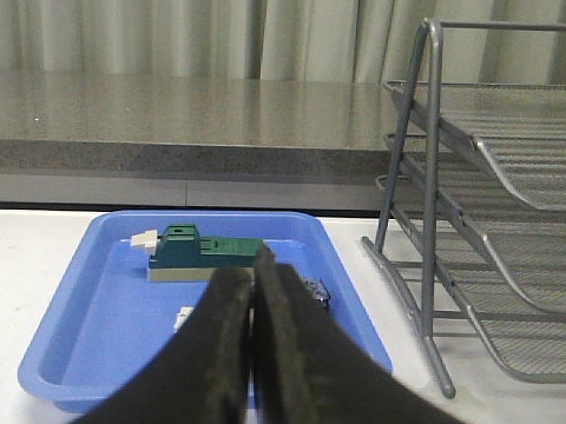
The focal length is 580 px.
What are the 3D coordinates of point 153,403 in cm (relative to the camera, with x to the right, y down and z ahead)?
(-1.5, 2.1, 6.7)

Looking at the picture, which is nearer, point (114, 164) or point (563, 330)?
point (563, 330)

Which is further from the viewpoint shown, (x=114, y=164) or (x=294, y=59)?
(x=294, y=59)

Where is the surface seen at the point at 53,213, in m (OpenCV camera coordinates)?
(-0.283, 0.002, 0.708)

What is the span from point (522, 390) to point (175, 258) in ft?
1.026

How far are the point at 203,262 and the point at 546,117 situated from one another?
1.373 feet

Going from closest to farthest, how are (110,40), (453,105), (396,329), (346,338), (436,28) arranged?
(346,338) → (436,28) → (396,329) → (453,105) → (110,40)

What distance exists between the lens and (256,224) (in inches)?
26.34

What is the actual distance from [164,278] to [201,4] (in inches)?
27.93

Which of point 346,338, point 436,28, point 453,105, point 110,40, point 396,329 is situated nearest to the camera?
point 346,338

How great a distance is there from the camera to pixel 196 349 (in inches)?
3.18

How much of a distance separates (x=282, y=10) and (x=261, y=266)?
3.584 feet

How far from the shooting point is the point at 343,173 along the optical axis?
732 mm

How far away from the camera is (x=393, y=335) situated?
0.518 m

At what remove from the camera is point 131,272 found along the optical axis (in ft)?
1.906

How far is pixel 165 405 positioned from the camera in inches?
2.60

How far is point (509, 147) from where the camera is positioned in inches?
21.98

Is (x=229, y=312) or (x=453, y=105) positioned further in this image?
(x=453, y=105)

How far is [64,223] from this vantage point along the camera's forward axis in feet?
2.247

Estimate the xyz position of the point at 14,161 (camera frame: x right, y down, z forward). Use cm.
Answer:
(-32.4, -6.0, 68.8)

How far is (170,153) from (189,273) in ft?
0.635

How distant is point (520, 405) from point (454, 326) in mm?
97

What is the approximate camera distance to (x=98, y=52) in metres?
1.116
